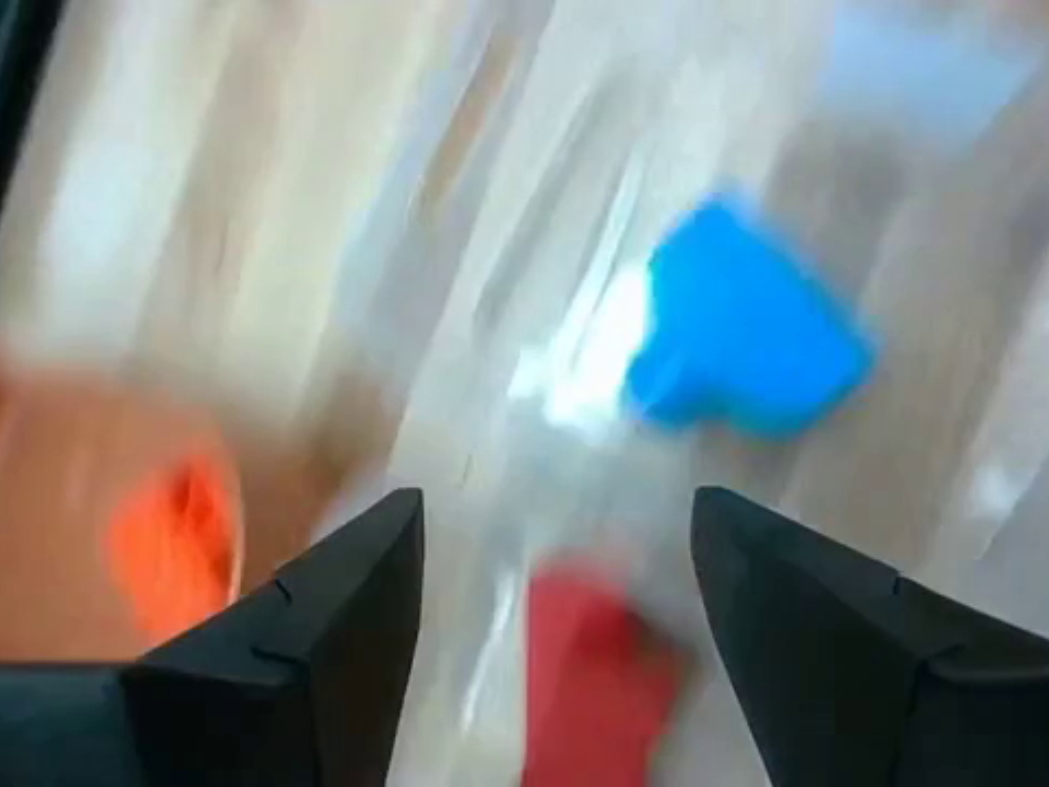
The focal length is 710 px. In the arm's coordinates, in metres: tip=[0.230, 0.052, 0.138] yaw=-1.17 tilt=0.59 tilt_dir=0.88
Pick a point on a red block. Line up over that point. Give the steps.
Red block: at (593, 659)
Going straight down, the gripper lands at: (643, 521)
Error right in the image: about -0.017 m
Error up in the image: about -0.044 m
Image right, in the arm's axes = (cos(yaw), sin(yaw)) = (cos(-1.17), sin(-1.17)) = (0.390, -0.921)
Image up, in the arm's axes = (-sin(yaw), cos(yaw)) = (0.921, 0.390)
Move = error right * image right + error up * image up = -0.017 * (0.390, -0.921) + (-0.044) * (0.921, 0.390) = (-0.047, -0.002) m
Target = tip + move = (0.230, 0.052) + (-0.047, -0.002) = (0.183, 0.050) m
Length of the move = sqrt((-0.047)^2 + (-0.002)^2) = 0.047 m
Lined up already (within 0.02 m)? 0.047 >= 0.02, so no
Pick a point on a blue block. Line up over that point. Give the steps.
Blue block: at (741, 326)
Going straight down, the gripper lands at: (643, 521)
Error right in the image: about 0.033 m
Error up in the image: about 0.051 m
Image right, in the arm's axes = (cos(yaw), sin(yaw)) = (cos(-1.17), sin(-1.17)) = (0.390, -0.921)
Image up, in the arm's axes = (-sin(yaw), cos(yaw)) = (0.921, 0.390)
Move = error right * image right + error up * image up = 0.033 * (0.390, -0.921) + 0.051 * (0.921, 0.390) = (0.060, -0.011) m
Target = tip + move = (0.230, 0.052) + (0.060, -0.011) = (0.290, 0.041) m
Length of the move = sqrt(0.060^2 + (-0.011)^2) = 0.061 m
Lined up already (within 0.02 m)? 0.061 >= 0.02, so no
